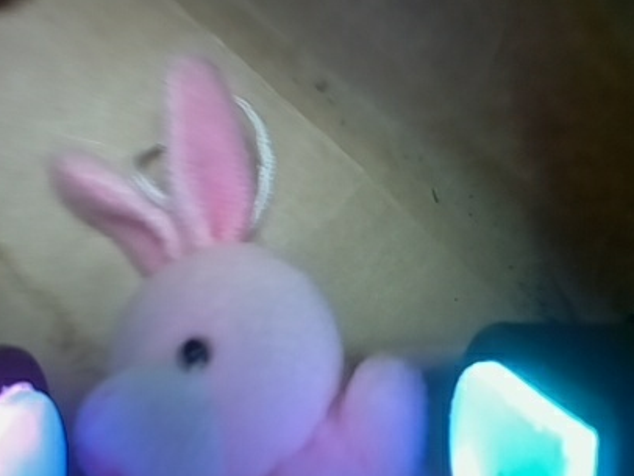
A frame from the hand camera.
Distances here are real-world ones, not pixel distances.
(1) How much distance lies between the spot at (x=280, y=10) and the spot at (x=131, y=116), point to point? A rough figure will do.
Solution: 0.04 meters
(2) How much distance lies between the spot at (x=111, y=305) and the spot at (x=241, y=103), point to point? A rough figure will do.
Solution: 0.05 meters
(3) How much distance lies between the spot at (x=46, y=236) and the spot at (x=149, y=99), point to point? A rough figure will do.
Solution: 0.03 meters
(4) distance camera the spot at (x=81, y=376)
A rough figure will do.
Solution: 0.09 meters
